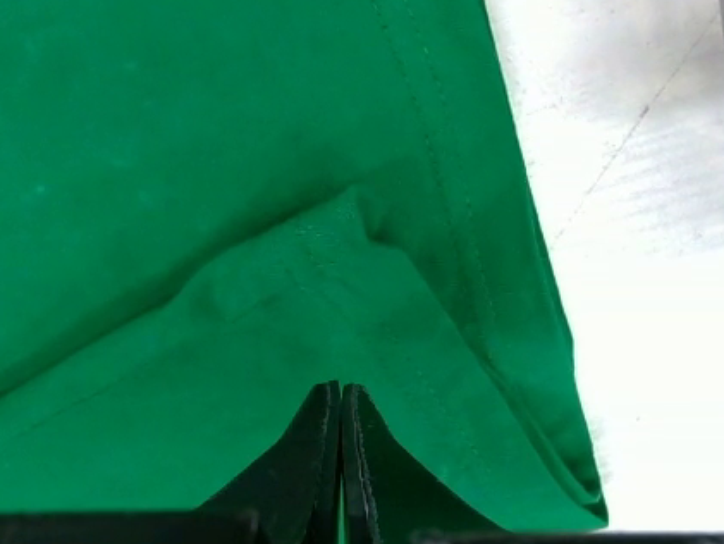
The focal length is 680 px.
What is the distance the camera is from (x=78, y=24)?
14.3 cm

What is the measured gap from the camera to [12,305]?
0.163 meters

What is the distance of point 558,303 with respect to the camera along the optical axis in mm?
175

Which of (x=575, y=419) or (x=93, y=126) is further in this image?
(x=575, y=419)

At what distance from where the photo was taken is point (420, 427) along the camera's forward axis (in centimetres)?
18.3

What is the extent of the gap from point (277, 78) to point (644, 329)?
11.5 centimetres

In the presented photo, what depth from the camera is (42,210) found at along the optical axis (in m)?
0.155

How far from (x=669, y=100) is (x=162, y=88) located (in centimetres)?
11.6

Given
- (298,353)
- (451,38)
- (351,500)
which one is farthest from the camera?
(298,353)

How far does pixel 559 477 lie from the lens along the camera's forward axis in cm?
19.3

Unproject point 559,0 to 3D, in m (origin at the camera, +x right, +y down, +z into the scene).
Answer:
(0.043, -0.058, 0.151)

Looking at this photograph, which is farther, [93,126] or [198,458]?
[198,458]

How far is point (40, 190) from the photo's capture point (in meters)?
0.153

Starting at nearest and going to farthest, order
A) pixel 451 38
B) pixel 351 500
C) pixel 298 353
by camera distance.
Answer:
pixel 351 500, pixel 451 38, pixel 298 353

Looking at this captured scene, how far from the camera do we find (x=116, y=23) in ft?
0.469

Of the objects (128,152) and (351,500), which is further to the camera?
(128,152)

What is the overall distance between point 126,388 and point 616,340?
131mm

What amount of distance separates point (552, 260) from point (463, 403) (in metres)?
0.044

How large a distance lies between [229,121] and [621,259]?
0.103 metres

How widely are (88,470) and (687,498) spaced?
179 millimetres

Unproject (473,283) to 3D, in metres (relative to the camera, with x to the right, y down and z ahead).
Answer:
(0.028, 0.003, 0.169)

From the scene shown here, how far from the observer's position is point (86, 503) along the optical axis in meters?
0.186

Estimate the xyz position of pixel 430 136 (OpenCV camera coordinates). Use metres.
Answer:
(0.016, -0.030, 0.157)
